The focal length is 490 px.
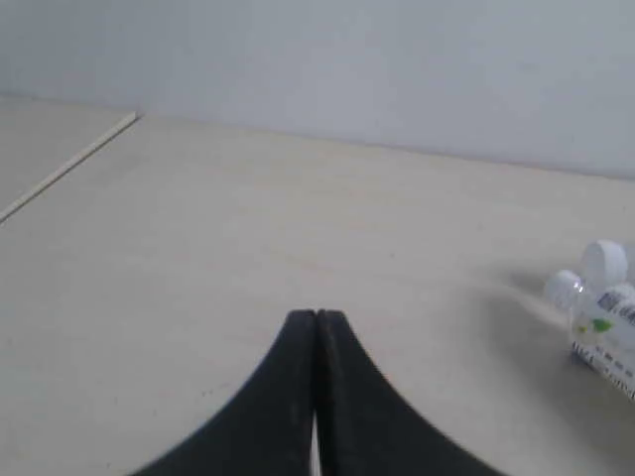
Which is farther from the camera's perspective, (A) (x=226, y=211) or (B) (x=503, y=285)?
(A) (x=226, y=211)

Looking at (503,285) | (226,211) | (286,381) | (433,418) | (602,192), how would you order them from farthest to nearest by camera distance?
(602,192) > (226,211) > (503,285) > (433,418) > (286,381)

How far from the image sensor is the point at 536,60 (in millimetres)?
590

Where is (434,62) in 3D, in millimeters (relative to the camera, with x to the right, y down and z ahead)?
(147, -190, 610)

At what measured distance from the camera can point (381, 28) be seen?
59.6cm

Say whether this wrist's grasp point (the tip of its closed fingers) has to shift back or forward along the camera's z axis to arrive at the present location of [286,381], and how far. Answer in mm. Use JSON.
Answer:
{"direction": "back", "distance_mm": 36}

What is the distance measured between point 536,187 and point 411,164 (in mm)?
156

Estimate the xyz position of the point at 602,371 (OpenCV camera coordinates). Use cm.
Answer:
(20.1, 10.9, 34.5)

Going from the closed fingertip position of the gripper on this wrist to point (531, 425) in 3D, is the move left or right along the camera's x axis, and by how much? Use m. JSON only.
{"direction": "right", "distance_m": 0.140}

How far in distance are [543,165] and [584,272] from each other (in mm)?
264

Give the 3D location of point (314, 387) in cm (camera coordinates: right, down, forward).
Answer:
(0.0, 3.4, 9.8)

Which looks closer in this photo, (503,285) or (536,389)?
(536,389)

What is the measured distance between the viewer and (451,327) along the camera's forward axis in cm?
39.5

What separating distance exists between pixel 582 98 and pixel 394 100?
0.228 m

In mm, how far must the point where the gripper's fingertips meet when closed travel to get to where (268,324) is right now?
273

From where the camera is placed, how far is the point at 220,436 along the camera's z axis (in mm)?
67

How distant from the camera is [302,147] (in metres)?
0.671

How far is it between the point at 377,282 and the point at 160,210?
240 millimetres

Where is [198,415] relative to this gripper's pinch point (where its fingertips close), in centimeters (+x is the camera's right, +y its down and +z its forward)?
(-7.6, 9.6, 19.5)

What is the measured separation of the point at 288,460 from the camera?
0.199 ft

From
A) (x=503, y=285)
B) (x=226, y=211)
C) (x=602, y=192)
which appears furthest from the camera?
(x=602, y=192)

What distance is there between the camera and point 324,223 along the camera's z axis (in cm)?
51.2

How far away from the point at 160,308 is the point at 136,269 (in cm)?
5.8

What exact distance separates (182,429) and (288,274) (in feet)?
0.544

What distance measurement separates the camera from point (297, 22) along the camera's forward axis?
61.0cm

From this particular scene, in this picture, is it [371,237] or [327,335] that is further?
[371,237]

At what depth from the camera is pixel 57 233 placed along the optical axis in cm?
46.9
